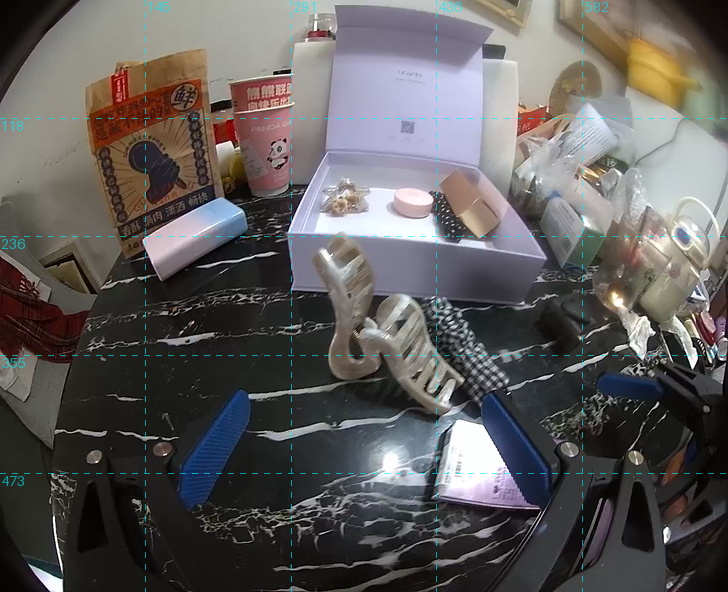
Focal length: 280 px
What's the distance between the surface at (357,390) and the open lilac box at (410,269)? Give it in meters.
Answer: 0.104 metres
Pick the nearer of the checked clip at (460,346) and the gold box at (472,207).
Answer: the checked clip
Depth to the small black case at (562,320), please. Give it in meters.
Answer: 0.205 metres
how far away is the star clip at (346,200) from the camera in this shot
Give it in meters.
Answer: 0.314 metres
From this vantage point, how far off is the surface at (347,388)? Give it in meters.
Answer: 0.185 metres
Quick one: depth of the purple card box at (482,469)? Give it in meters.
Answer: 0.134 metres
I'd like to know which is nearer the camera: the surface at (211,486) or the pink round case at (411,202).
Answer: the surface at (211,486)
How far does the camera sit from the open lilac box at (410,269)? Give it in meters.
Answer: 0.222 metres
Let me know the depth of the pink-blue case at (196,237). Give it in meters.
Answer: 0.248 metres
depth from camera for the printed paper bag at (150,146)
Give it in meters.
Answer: 0.205 metres
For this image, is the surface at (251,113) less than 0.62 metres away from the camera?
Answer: yes
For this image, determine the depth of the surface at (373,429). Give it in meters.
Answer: 0.166 metres
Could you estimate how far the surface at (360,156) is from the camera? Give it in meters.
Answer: 0.354 metres
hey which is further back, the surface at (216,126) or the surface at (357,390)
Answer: the surface at (216,126)
